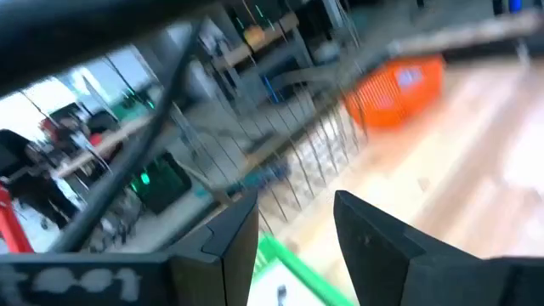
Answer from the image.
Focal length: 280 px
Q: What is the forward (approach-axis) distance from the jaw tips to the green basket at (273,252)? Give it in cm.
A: 16.0 centimetres
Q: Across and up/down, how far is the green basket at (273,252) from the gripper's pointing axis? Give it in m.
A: Left 0.012 metres / down 0.154 metres
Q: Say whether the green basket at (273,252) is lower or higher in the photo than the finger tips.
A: Lower
